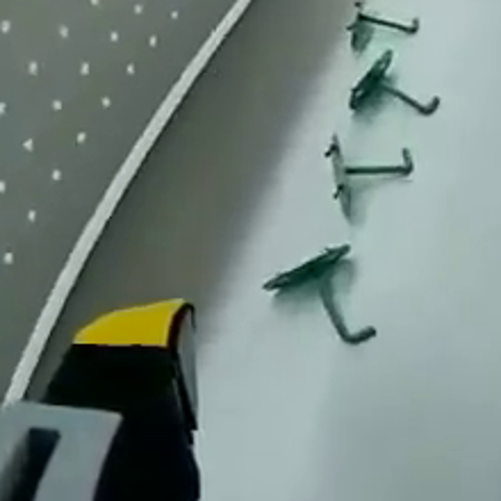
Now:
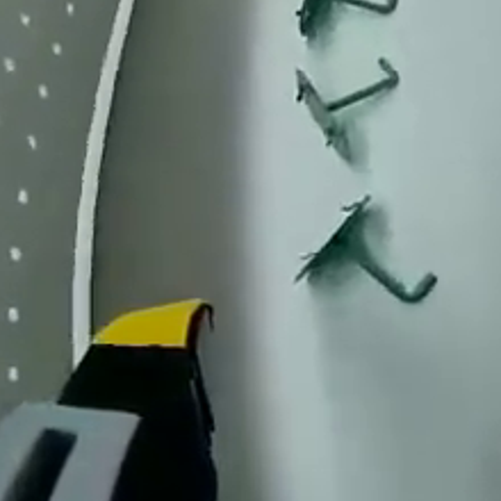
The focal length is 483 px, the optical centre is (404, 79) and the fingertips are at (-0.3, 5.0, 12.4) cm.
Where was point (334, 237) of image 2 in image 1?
[309, 265]
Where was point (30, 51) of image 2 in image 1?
[109, 63]
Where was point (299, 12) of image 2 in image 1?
[354, 89]
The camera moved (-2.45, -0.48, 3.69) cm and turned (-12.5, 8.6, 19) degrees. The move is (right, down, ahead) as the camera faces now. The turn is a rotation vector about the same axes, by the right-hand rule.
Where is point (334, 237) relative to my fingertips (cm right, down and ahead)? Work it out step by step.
Match in image 1: (309, 265)
Lens distortion: too large to triangulate
Depth by eye ≈ 18.4 cm
Right of the camera ≈ -2.8 cm
Down from the camera ≈ 6.3 cm
Offset = (right, down, depth) - fingertips = (-2.8, 6.3, 18.4) - (-0.3, 5.0, 12.4) = (-2.5, 1.3, 6.0) cm
Between the fingers? no
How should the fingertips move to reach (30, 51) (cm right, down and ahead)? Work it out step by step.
Match in image 1: (109, 63)
Lens distortion: too large to triangulate
Depth by eye ≈ 17.5 cm
Right of the camera ≈ -17.4 cm
Down from the camera ≈ -1.3 cm
Offset = (right, down, depth) - fingertips = (-17.4, -1.3, 17.5) - (-0.3, 5.0, 12.4) = (-17.1, -6.3, 5.1) cm
Between the fingers? no
